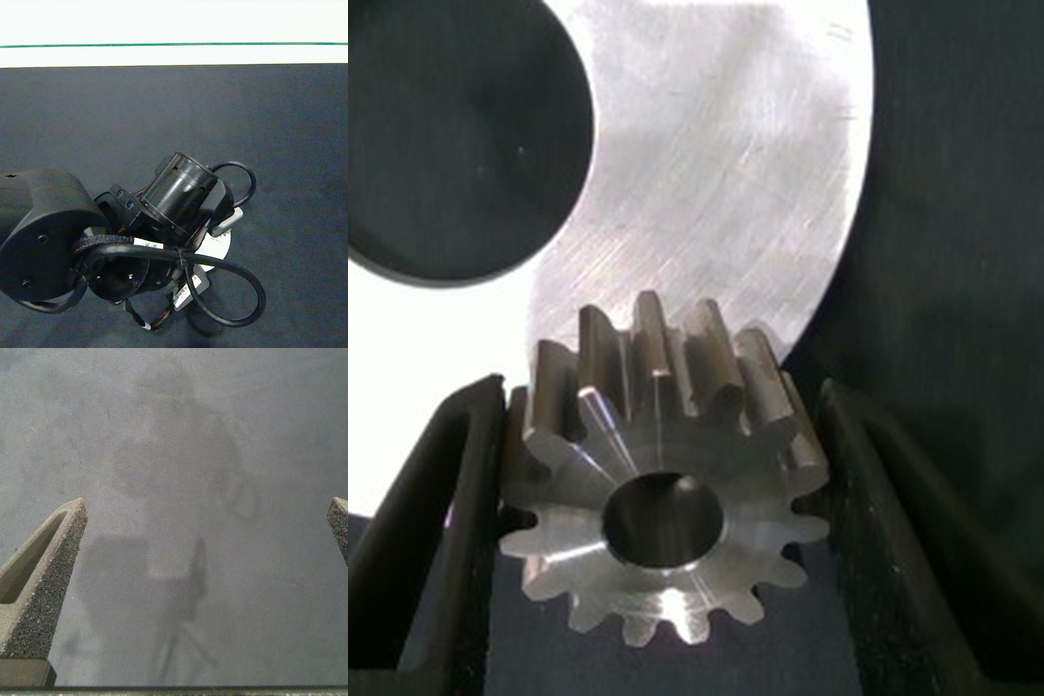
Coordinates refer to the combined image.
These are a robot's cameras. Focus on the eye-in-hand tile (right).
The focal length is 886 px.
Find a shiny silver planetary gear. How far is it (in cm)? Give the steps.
Location: (661, 515)
Endpoints: (509, 469), (825, 469)
Apparent size = 825 - 509 = 316 px
Physical size ≈ 3.9 cm
Depth = focal length · physical size / apparent size = 886 · 3.9 / 316 = 10.9 cm
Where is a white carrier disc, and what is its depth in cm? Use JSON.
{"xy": [722, 169], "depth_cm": 13.7}
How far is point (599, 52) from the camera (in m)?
0.132
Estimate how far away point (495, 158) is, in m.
0.142
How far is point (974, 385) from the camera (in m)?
0.156
